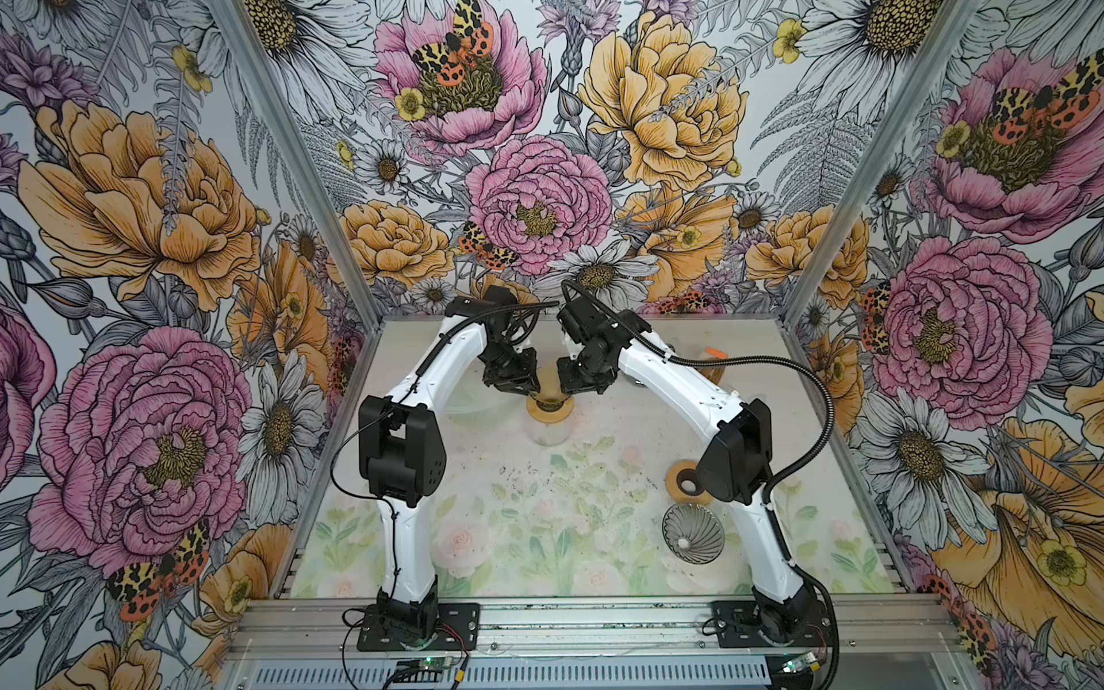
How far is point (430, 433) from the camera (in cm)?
53.0
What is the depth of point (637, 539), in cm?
85.3
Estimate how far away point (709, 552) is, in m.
0.781
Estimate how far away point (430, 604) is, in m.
0.665
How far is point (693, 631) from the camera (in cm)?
77.0
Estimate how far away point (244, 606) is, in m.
0.769
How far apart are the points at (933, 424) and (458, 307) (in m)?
0.875
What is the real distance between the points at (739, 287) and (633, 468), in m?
0.617
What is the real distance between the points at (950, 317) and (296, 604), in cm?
127.2
